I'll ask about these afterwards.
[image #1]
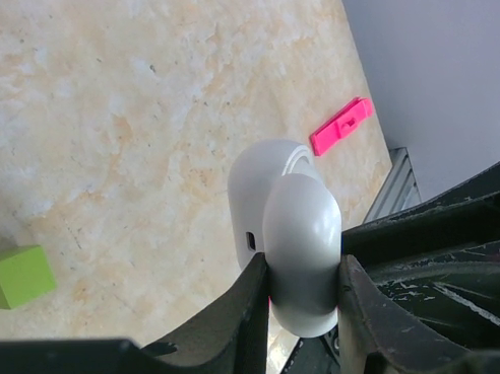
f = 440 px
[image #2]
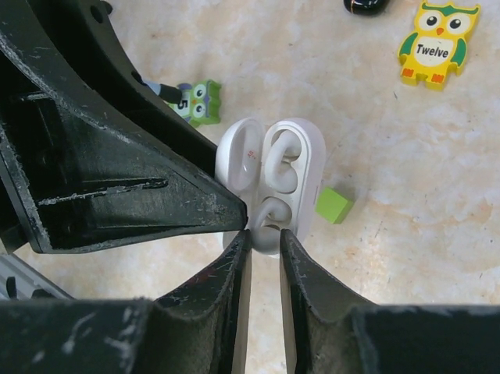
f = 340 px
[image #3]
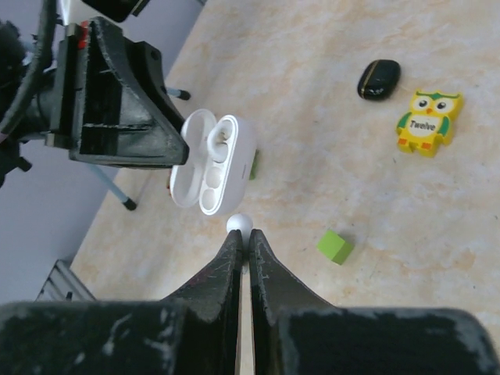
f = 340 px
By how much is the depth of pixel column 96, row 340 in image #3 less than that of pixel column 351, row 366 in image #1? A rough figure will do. 7 centimeters
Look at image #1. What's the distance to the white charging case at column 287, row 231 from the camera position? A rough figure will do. 12 centimeters
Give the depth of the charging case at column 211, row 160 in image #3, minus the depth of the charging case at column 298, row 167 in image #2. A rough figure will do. 8 centimeters
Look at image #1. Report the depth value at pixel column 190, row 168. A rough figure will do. 37 centimeters
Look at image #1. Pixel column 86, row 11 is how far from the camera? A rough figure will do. 31 centimeters
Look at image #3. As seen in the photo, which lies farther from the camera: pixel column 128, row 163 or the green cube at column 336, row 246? the green cube at column 336, row 246
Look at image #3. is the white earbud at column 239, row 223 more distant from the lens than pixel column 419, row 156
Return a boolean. false
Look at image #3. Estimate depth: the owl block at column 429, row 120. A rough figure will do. 35 centimeters
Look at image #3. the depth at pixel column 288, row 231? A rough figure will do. 42 centimeters
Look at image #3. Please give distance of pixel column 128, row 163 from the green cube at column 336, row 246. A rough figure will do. 22 centimeters
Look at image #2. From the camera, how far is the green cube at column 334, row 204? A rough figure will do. 30 centimeters
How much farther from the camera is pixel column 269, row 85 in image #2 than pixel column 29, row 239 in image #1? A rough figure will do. 11 centimeters
